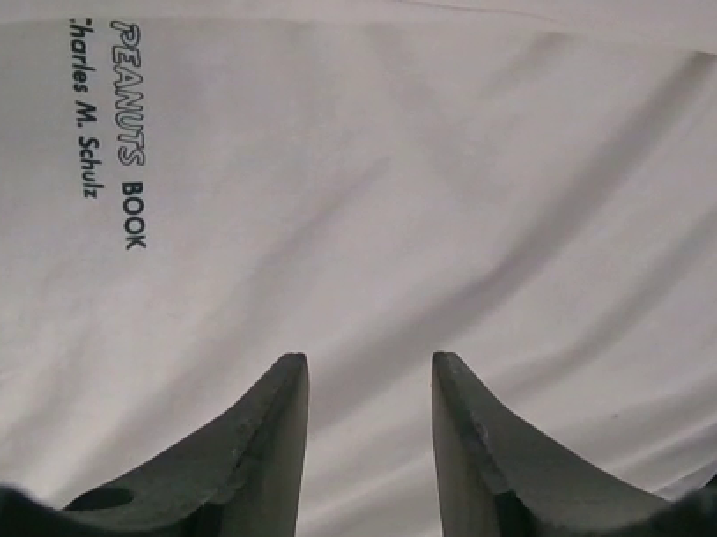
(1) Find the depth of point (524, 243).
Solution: 25.6 cm
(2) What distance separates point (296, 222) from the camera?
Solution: 21.1 cm
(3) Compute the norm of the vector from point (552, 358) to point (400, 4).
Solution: 16.5 cm
